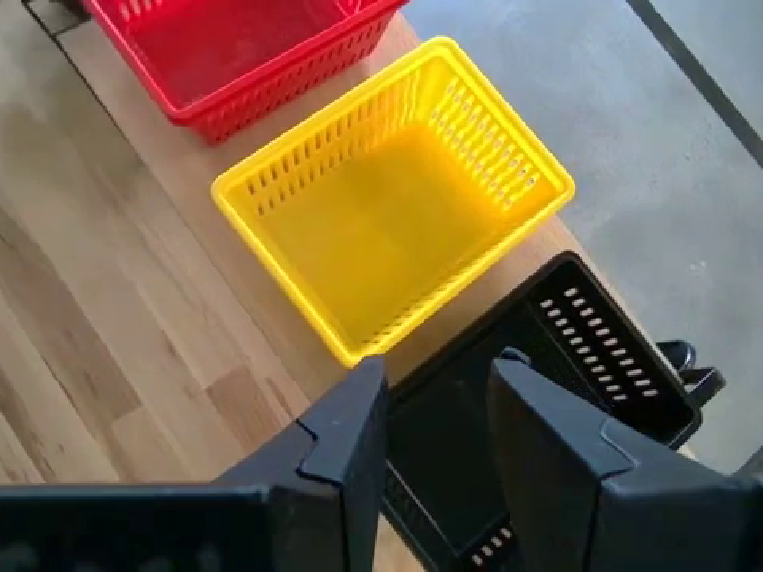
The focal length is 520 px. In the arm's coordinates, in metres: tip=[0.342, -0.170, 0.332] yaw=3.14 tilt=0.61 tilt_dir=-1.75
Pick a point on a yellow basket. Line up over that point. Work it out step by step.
Yellow basket: pixel (391, 215)
Going straight down, the gripper lands at: (353, 405)
Offset right in the picture ≈ 0.013 m
Offset up in the picture ≈ 0.109 m
Picture right, in the arm's axes = (cos(yaw), sin(yaw)) = (cos(3.14), sin(3.14)) = (-1.000, 0.002)
Picture up, in the arm's axes = (-sin(yaw), cos(yaw)) = (-0.002, -1.000)
Move = offset right * picture right + offset up * picture up = 0.013 * (-1.000, 0.002) + 0.109 * (-0.002, -1.000) = (-0.013, -0.109) m
New position = tip + move = (0.342, -0.170) + (-0.013, -0.109) = (0.329, -0.279) m
Distance to move = sqrt((-0.013)^2 + (-0.109)^2) = 0.110 m
Lined up before moving (within 0.02 m)? 0.110 >= 0.02, so no
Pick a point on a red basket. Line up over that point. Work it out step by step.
Red basket: pixel (232, 46)
Going straight down, the gripper lands at: (353, 405)
Offset right in the picture ≈ -0.091 m
Offset up in the picture ≈ 0.224 m
Picture right, in the arm's axes = (cos(yaw), sin(yaw)) = (cos(3.14), sin(3.14)) = (-1.000, 0.002)
Picture up, in the arm's axes = (-sin(yaw), cos(yaw)) = (-0.002, -1.000)
Move = offset right * picture right + offset up * picture up = -0.091 * (-1.000, 0.002) + 0.224 * (-0.002, -1.000) = (0.091, -0.224) m
New position = tip + move = (0.342, -0.170) + (0.091, -0.224) = (0.433, -0.394) m
Distance to move = sqrt(0.091^2 + (-0.224)^2) = 0.242 m
Lined up before moving (within 0.02 m)? 0.242 >= 0.02, so no
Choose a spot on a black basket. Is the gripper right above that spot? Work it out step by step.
Black basket: pixel (598, 343)
Going straight down, the gripper lands at: (353, 405)
Offset right in the picture ≈ 0.127 m
Offset up in the picture ≈ 0.030 m
Picture right, in the arm's axes = (cos(yaw), sin(yaw)) = (cos(3.14), sin(3.14)) = (-1.000, 0.002)
Picture up, in the arm's axes = (-sin(yaw), cos(yaw)) = (-0.002, -1.000)
Move = offset right * picture right + offset up * picture up = 0.127 * (-1.000, 0.002) + 0.030 * (-0.002, -1.000) = (-0.127, -0.030) m
New position = tip + move = (0.342, -0.170) + (-0.127, -0.030) = (0.215, -0.200) m
Distance to move = sqrt((-0.127)^2 + (-0.030)^2) = 0.130 m
Lined up (within 0.02 m)? 0.130 >= 0.02, so no
